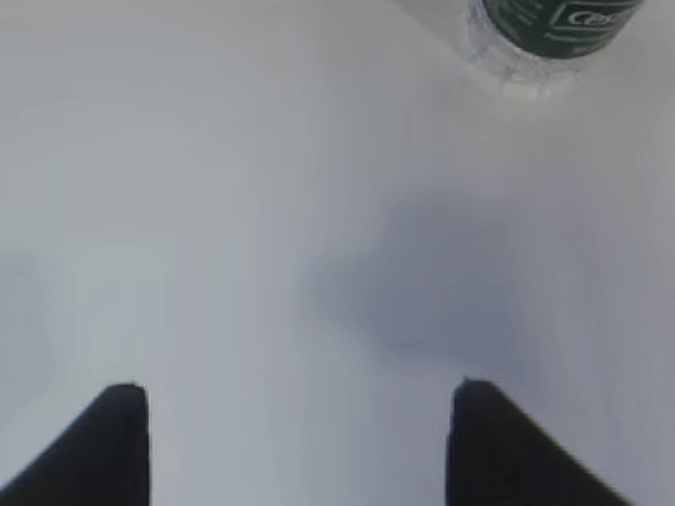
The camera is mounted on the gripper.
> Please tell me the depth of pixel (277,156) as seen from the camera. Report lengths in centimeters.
33
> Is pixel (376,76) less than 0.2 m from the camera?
No
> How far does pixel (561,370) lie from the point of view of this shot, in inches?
13
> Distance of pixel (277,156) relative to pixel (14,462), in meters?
0.15
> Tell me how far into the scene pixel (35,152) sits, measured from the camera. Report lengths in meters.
0.32
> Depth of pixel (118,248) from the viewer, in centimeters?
31
